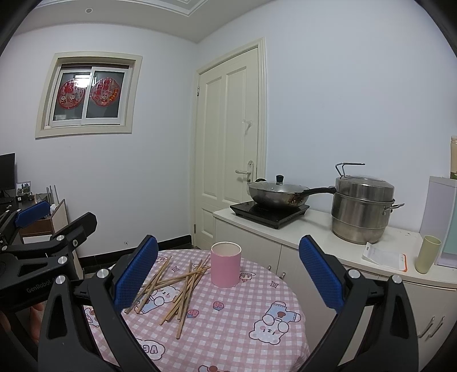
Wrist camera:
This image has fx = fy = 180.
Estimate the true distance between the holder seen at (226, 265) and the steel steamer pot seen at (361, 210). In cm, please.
49.6 cm
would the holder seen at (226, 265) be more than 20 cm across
No
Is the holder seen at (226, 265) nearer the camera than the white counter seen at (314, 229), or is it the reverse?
The holder
